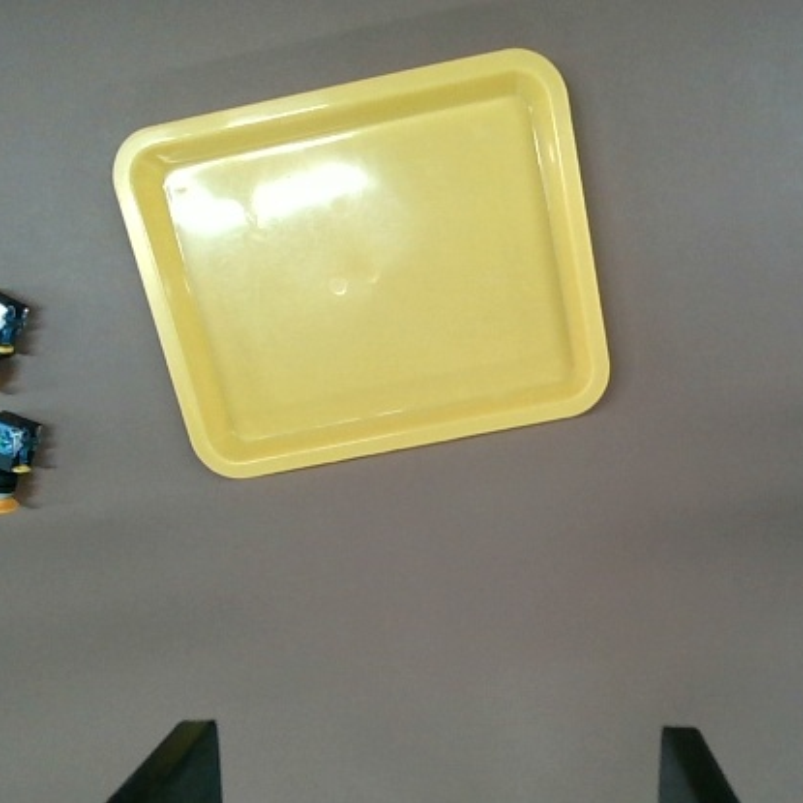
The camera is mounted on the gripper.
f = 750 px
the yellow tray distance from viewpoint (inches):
22.9
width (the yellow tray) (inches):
13.2
